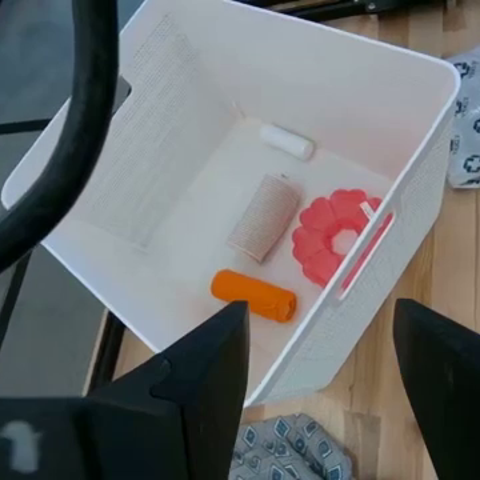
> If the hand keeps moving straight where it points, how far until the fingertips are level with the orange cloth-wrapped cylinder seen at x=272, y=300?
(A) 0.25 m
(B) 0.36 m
(B)
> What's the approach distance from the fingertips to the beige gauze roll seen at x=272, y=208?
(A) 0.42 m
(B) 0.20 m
(A)
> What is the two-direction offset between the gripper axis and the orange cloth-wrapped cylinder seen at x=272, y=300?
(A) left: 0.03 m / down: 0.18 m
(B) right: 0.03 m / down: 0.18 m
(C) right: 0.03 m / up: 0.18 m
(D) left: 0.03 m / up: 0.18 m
(A)
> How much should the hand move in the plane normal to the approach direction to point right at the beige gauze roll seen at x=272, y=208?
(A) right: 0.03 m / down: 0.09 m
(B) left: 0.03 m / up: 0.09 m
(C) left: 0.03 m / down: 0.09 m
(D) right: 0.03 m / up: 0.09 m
(C)
